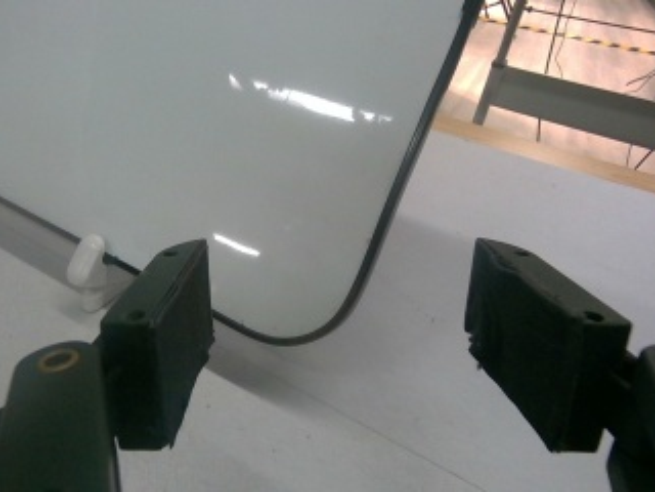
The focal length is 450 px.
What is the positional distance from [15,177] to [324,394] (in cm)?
18.1

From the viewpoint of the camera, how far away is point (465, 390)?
0.647 ft

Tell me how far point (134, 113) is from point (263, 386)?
0.132 metres

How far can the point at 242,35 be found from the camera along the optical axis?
7.31 inches

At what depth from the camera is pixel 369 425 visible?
0.177 meters

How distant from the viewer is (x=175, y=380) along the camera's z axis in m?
0.075

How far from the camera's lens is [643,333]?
0.242 m

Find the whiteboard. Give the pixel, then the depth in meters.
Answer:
(177, 105), 0.189 meters

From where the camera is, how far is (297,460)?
162 mm

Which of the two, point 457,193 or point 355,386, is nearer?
point 355,386

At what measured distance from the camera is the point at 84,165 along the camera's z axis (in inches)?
7.78

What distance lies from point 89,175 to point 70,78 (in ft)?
0.169

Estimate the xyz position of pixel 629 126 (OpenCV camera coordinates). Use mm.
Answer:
(968, -386, 1482)

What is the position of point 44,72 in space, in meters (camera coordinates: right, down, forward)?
(-0.141, -0.086, 0.211)

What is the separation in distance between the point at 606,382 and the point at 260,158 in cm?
13.8

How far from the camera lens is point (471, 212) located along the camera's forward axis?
31.2 cm

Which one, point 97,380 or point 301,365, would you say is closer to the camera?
point 97,380

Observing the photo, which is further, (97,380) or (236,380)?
(236,380)
